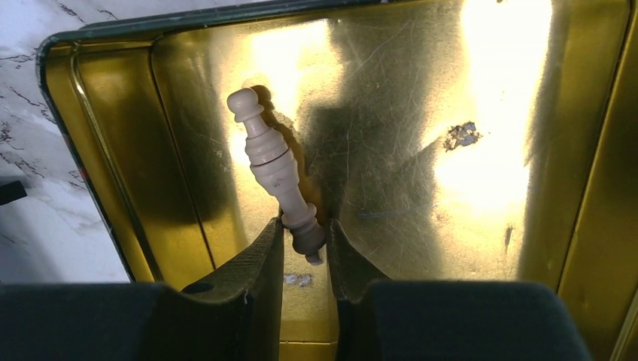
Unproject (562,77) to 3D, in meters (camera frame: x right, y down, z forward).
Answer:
(0.085, -0.038, 0.113)

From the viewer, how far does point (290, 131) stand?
0.442ft

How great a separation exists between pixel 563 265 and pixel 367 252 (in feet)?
0.290

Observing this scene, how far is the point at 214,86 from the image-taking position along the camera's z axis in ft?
0.427

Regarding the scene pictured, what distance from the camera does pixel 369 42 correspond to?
0.380ft

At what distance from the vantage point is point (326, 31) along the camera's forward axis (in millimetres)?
116

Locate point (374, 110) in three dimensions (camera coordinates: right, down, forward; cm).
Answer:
(2.0, -2.8, 12.7)

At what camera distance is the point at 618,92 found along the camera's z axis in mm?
112

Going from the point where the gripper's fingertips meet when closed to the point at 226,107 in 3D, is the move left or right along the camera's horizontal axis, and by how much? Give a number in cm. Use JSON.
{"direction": "left", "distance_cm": 3.2}

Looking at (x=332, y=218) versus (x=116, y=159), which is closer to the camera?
(x=116, y=159)

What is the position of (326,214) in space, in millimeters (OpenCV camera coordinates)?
(2, 14, 150)

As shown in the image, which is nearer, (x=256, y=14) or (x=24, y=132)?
(x=256, y=14)

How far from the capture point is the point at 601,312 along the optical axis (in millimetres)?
120

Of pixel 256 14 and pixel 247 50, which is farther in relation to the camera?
pixel 247 50

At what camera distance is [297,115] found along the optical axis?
13.1 cm

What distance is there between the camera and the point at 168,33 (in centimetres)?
12.1

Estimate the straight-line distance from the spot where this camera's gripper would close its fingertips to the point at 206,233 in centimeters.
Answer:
5.3

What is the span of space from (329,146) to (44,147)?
0.455ft

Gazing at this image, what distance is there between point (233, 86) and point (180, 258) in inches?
3.01

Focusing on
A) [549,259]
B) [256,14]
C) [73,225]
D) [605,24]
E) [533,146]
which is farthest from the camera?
[73,225]

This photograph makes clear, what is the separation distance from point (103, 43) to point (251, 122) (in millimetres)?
51

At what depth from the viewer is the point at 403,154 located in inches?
5.24

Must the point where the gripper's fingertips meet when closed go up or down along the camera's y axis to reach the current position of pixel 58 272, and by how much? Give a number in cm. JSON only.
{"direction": "down", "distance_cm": 3.5}

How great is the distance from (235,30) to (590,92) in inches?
5.11

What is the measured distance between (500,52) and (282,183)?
0.299 ft

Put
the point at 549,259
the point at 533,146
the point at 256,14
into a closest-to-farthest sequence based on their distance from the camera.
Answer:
the point at 256,14 < the point at 533,146 < the point at 549,259

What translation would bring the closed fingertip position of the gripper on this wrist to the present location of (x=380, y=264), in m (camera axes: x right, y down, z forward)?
(0.036, 0.020, 0.011)
